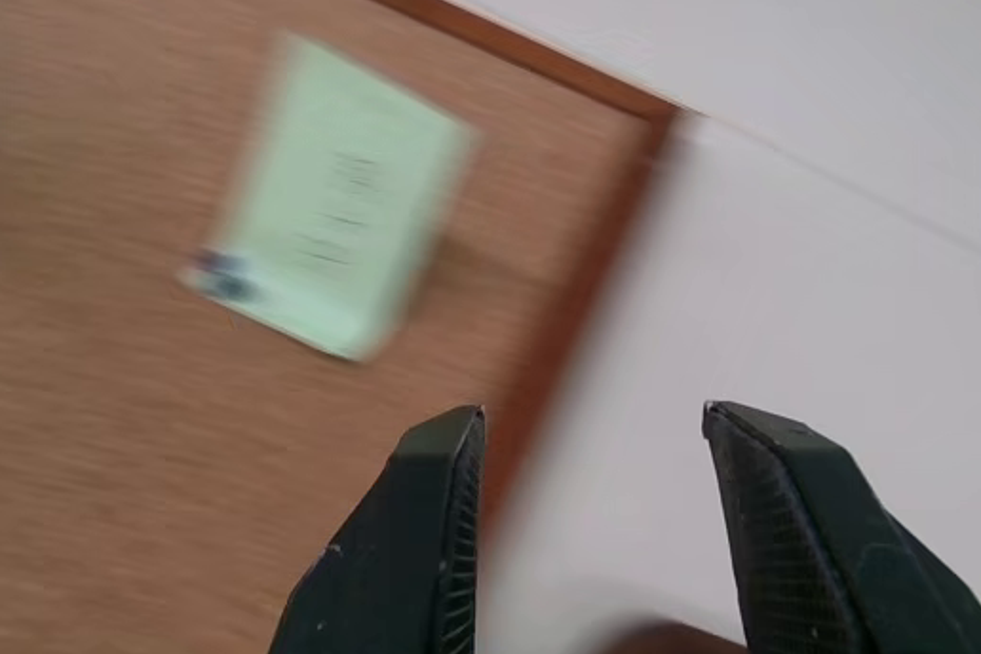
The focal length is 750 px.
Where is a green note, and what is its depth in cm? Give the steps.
Location: (316, 255)
Opposite edges: (279, 330), (385, 79)
Span in pixels = sqrt((385 - 279)^2 + (330 - 79)^2) = 272 px
Real span: about 7.2 cm
Depth = focal length * real span / span in pixels = 750 * 7.2 / 272 = 19.9 cm
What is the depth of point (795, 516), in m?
0.071
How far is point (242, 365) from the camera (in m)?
0.190
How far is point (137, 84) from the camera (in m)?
0.235
